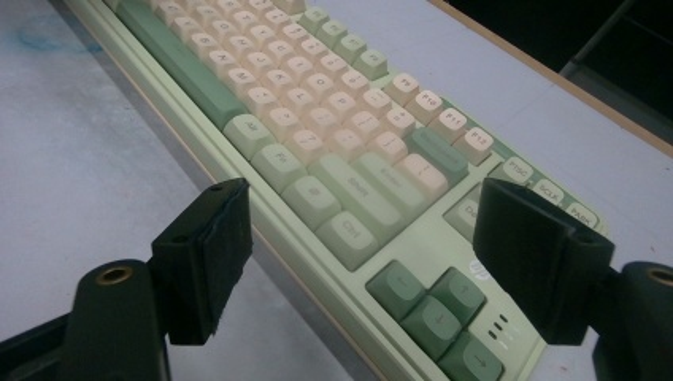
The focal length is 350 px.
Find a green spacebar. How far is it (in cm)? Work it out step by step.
Position in the image: (208, 92)
Edge pixels: (165, 68), (186, 48)
Size in pixels = sqrt((186 - 165)^2 + (68 - 48)^2) = 29 px
Actual size ≈ 1.6 cm
Distance from the camera = focal length * actual size / size in pixels = 350 * 1.6 / 29 = 19.3 cm
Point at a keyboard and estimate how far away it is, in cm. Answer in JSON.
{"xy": [288, 105], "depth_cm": 18.8}
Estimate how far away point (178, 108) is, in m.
0.176
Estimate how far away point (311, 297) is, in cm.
14.6
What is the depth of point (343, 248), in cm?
14.1
